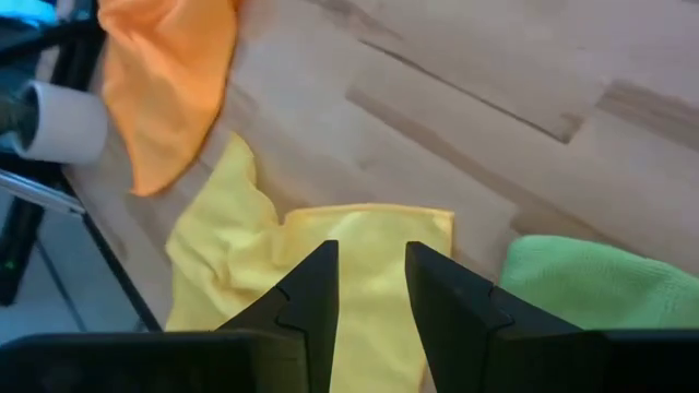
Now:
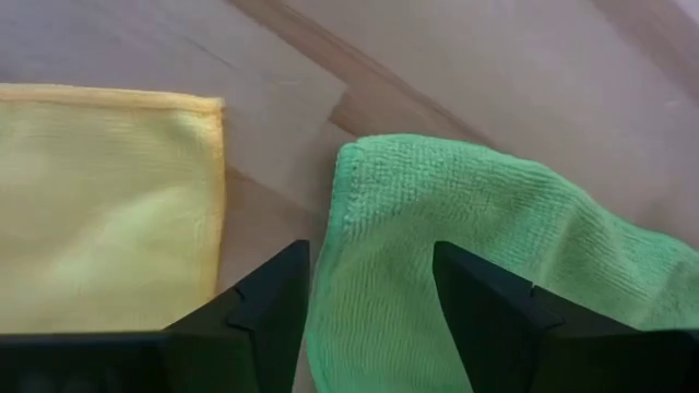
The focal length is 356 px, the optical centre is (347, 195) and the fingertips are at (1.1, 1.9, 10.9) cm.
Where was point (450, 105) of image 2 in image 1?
[589, 220]
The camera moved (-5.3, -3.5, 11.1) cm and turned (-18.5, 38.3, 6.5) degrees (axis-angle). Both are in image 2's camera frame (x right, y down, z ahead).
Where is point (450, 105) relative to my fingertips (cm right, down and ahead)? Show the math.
In image 1: (589, 220)
Lens distortion: small
Corrected for the turn = (589, 220) rotated by (18.5, -38.3, -6.5) degrees = (318, 94)
Disparity in x = 318 - 450 = -132 px
Pixels from centre = 318 - 347 = -29 px
Depth = (focal length * move right - pixels from centre * move ahead) / disparity = (356 * (-5.3) - (-29) * 11.1) / (-132) = (-1886.8 - (-321.9)) / (-132) = -1564.9 / (-132) = 11.9 cm
Right of the camera = (x - centre x) * depth / focal length = (450 - 347) * 11.9 / 356 = 3.4 cm
Down from the camera = (y - centre y) * depth / focal length = (105 - 195) * 11.9 / 356 = -3.0 cm
From the fingertips = (right, down, depth) - fingertips = (3.4, -3.0, 11.9) - (1.1, 1.9, 10.9) = (2.3, -4.9, 1.0) cm
Between the fingers? no
